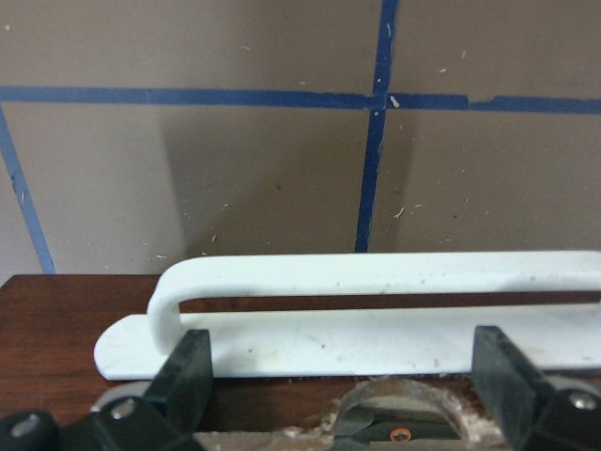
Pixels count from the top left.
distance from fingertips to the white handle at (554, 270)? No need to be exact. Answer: about 8 centimeters
